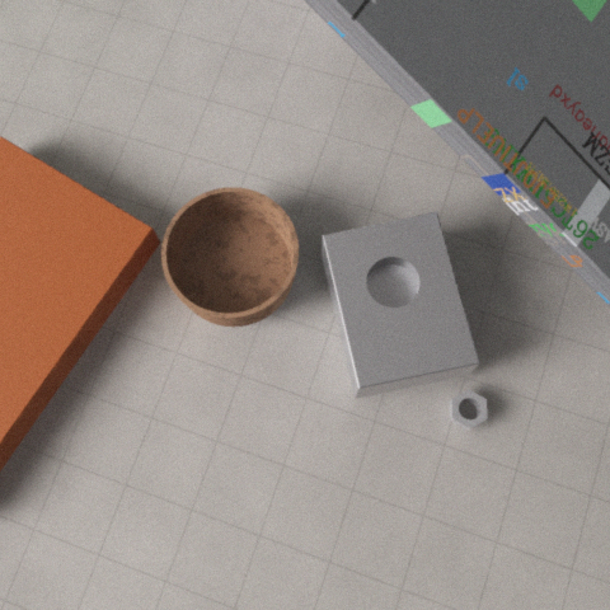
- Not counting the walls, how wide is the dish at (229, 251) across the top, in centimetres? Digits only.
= 5.0
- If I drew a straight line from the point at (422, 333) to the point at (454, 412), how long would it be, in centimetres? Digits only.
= 3.4
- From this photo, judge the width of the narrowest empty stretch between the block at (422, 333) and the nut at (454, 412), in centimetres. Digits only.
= 0.6
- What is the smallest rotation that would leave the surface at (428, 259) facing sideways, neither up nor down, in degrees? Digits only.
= 90
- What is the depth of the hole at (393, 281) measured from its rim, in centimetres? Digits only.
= 0.9
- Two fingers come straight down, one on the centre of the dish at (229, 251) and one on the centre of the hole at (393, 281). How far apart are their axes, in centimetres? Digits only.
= 6.3
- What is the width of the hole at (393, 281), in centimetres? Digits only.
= 2.0
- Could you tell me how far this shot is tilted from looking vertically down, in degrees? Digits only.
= 15
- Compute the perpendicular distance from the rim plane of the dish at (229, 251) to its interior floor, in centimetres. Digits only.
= 2.0
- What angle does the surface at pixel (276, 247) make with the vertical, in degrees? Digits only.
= 90
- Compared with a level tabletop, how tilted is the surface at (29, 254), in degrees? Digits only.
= 0
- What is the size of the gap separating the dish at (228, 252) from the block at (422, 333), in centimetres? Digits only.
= 0.9
